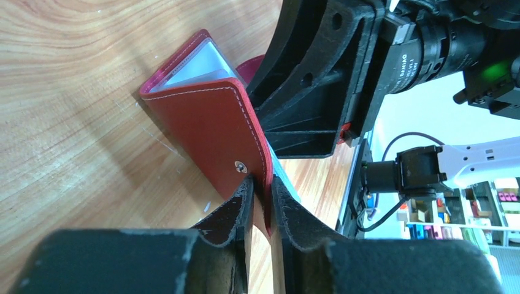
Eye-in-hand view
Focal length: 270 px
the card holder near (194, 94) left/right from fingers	32 mm left
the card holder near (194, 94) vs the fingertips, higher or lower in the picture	higher
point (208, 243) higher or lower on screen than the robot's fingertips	lower
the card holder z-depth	127 mm
